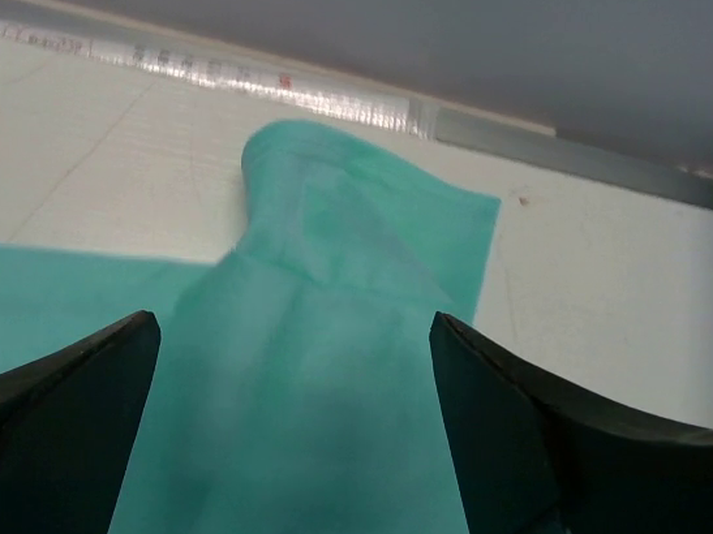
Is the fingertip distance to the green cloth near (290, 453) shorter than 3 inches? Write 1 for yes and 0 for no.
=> 0
